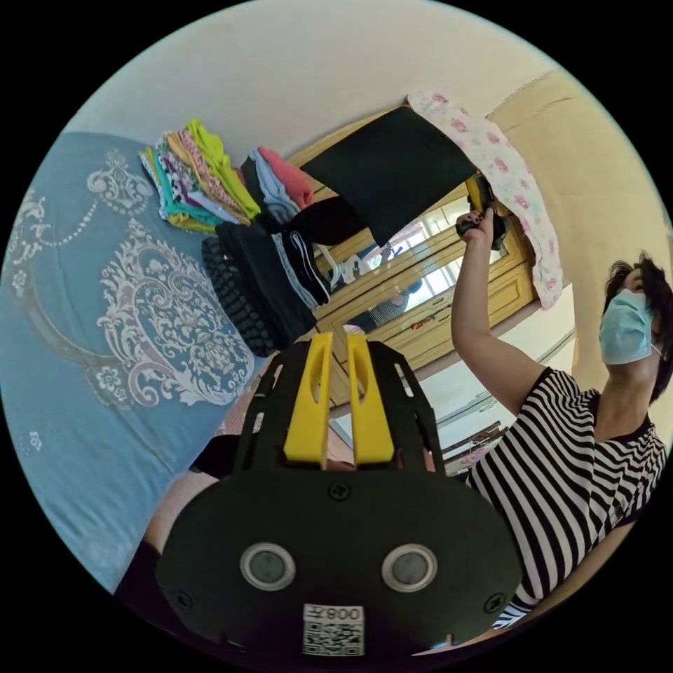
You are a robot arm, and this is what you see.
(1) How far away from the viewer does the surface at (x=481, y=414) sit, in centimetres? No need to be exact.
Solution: approximately 165cm
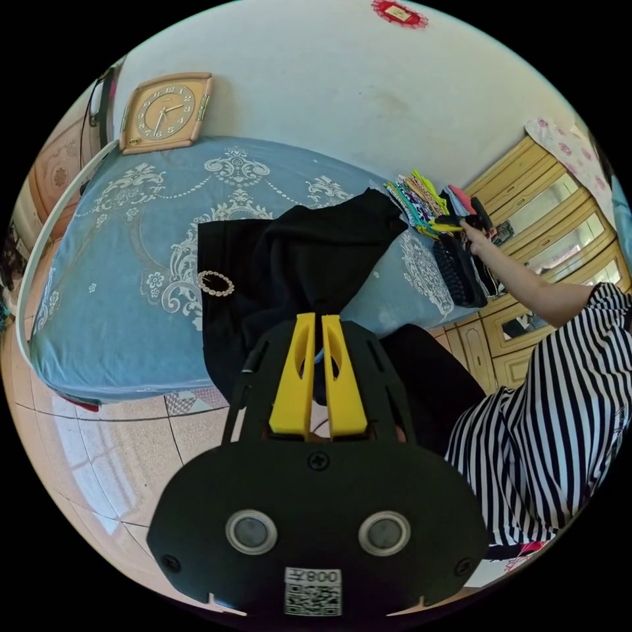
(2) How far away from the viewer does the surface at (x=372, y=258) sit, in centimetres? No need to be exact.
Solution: approximately 64cm
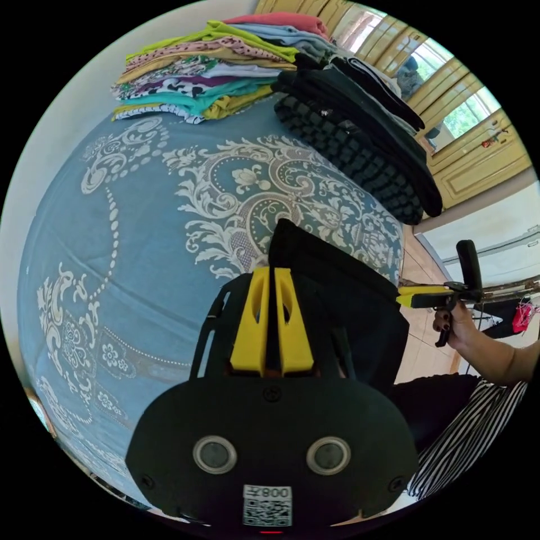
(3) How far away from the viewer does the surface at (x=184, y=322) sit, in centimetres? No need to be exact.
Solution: approximately 19cm
